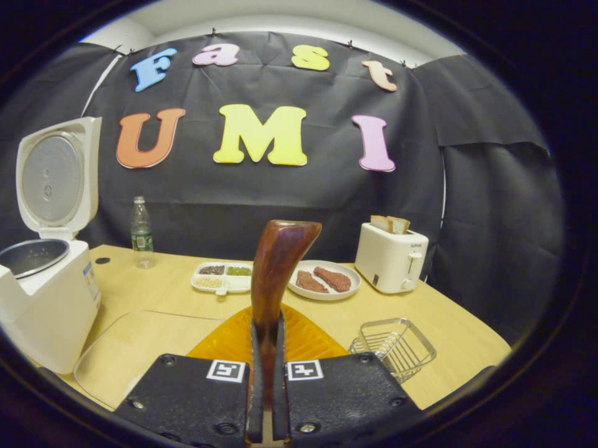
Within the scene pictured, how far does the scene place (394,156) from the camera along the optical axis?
787mm

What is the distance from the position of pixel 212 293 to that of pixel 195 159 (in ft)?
1.821

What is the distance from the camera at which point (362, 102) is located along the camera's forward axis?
74.2 centimetres

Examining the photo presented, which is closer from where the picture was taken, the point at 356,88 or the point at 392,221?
the point at 392,221

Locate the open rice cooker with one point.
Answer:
[44, 292]

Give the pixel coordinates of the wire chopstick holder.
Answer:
(393, 342)

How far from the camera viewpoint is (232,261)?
23.08 inches

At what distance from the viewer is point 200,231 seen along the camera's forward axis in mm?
665

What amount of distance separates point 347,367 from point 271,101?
0.906 metres

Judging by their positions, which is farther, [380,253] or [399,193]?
[399,193]

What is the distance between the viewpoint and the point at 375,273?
0.479m

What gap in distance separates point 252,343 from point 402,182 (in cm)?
92.9

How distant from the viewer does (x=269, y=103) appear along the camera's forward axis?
26.80 inches

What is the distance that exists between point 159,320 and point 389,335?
1.364 feet

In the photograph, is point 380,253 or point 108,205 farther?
point 108,205

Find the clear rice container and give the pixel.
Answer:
(137, 348)

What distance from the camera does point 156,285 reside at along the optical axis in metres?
0.358

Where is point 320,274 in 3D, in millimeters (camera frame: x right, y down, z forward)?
(61, 154, 521)

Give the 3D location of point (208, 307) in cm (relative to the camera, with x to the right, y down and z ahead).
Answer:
(-17.2, 18.8, 33.1)

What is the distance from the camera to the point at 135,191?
1.902 feet

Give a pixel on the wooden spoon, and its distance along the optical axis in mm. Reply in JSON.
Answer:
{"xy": [275, 273], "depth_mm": 91}
